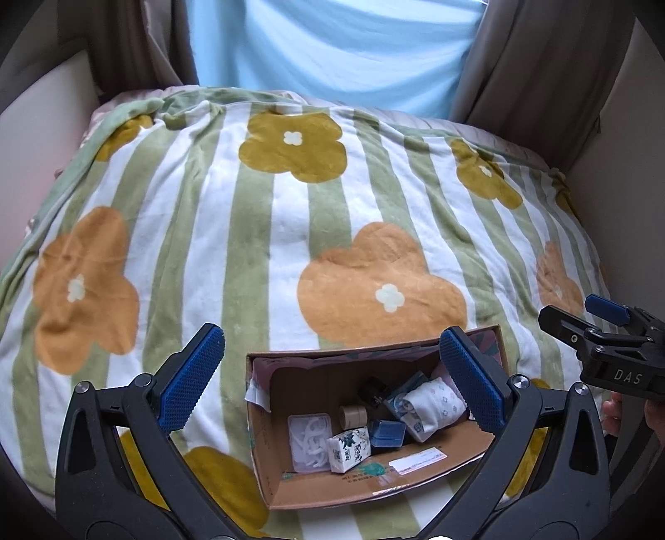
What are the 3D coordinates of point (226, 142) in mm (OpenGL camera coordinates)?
(-261, 289, -550)

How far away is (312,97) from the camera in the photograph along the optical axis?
30.61 inches

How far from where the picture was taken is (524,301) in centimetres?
46.5

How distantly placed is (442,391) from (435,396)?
0.054 ft

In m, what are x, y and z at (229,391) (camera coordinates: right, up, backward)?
(-0.144, -0.184, -0.306)

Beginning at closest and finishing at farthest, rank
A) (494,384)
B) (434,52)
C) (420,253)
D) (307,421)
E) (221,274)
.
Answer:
1. (494,384)
2. (307,421)
3. (221,274)
4. (420,253)
5. (434,52)

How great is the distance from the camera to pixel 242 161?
0.522 meters

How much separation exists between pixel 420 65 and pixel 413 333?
1.126m

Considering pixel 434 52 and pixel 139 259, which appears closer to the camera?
pixel 139 259

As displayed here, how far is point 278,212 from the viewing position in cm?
47.6

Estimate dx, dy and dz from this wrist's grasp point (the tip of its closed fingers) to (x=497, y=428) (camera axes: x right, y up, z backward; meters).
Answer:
(0.055, -0.021, 0.072)

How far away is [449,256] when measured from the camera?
0.499m

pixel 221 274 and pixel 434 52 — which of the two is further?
pixel 434 52

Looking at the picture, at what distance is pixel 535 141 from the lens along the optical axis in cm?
90.5

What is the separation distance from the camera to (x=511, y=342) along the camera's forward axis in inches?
15.35

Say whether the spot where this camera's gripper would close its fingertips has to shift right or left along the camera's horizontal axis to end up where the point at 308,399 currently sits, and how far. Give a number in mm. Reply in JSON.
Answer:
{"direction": "left", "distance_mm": 34}

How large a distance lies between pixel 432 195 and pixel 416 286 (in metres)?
0.277

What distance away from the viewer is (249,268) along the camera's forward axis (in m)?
0.414

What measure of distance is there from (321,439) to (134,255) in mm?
422

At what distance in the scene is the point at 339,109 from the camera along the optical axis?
692 millimetres

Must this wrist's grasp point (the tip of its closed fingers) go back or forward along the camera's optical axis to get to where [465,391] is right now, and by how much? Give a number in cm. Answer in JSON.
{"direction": "back", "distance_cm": 4.7}

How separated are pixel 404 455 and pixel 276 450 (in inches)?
6.98

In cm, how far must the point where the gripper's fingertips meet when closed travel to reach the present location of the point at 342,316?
27.5

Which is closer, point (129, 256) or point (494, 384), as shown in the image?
point (494, 384)

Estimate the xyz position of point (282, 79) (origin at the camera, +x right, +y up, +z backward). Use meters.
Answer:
(-0.211, 0.766, -0.889)

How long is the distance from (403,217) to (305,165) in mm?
249

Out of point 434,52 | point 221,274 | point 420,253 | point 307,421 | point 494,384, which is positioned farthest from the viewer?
point 434,52
